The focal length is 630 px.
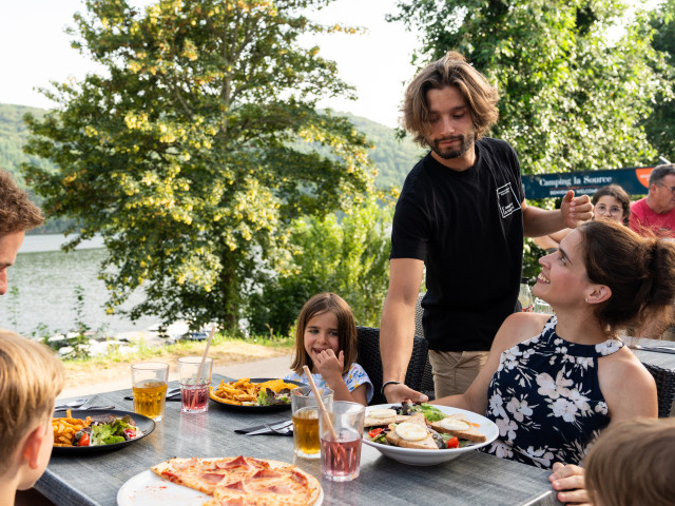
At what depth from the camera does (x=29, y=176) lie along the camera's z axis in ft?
31.9

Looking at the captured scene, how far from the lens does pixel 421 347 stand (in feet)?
8.49

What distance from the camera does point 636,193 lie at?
6.07 metres

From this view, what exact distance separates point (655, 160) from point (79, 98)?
14.1m

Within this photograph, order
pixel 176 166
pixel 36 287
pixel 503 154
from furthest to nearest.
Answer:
1. pixel 36 287
2. pixel 176 166
3. pixel 503 154

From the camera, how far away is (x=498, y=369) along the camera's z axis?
83.3 inches

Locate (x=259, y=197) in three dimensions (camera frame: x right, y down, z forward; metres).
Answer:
(-1.20, -0.86, 9.65)

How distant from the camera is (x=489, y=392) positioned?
83.0 inches

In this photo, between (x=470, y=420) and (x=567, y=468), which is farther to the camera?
(x=470, y=420)

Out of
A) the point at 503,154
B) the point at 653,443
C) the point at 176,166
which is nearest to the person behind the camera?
the point at 653,443

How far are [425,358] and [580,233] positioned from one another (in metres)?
0.86

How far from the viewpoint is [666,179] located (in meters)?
5.96

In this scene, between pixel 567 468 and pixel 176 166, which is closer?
pixel 567 468

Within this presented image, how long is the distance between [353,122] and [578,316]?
908cm

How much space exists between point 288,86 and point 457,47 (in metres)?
2.94

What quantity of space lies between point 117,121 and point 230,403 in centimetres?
837

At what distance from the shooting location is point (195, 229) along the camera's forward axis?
9.50 meters

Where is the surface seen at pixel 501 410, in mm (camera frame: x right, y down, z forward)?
(527, 508, 2040)

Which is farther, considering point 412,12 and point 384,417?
point 412,12

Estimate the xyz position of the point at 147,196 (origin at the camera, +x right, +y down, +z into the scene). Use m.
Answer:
(-2.67, -0.79, 8.68)

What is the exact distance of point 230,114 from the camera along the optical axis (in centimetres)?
1015

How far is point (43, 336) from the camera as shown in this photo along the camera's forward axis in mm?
8775

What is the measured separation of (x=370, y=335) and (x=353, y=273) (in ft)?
22.7
